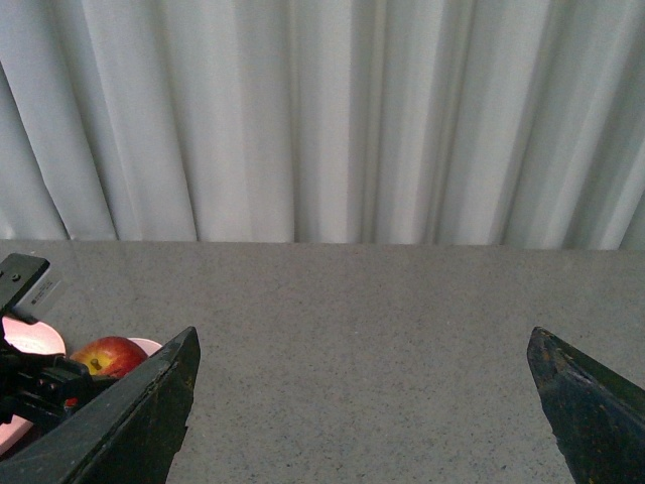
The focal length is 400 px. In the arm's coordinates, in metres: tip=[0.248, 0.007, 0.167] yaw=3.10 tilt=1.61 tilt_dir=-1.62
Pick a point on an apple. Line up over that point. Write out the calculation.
Apple: at (111, 355)
Where the gripper would land: below the picture
Gap right in the picture ≈ -0.186 m
Gap up in the picture ≈ 0.173 m
Picture right, in the arm's axes = (cos(yaw), sin(yaw)) = (cos(3.10), sin(3.10)) = (-0.999, 0.042)
Picture up, in the arm's axes = (-sin(yaw), cos(yaw)) = (-0.042, -0.999)
Move = gap right · picture right + gap up · picture up = -0.186 · (-0.999, 0.042) + 0.173 · (-0.042, -0.999) = (0.179, -0.181) m
New position = tip + move = (0.248, 0.007) + (0.179, -0.181) = (0.427, -0.174) m
Distance to move = √(0.179² + (-0.181)²) = 0.255 m
Lined up before moving (within 0.02 m)? 0.255 ≥ 0.02, so no
